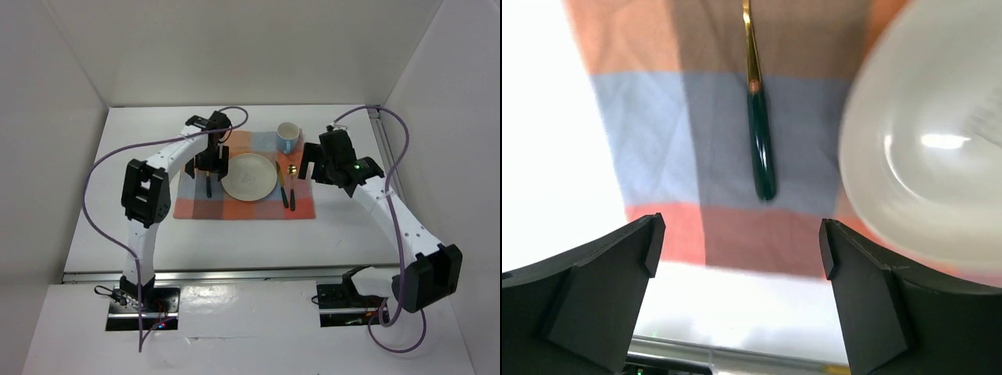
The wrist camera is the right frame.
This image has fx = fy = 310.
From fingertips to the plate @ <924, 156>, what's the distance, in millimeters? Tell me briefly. Straight-line range from the fingertips to the plate @ <924, 156>: 122mm.
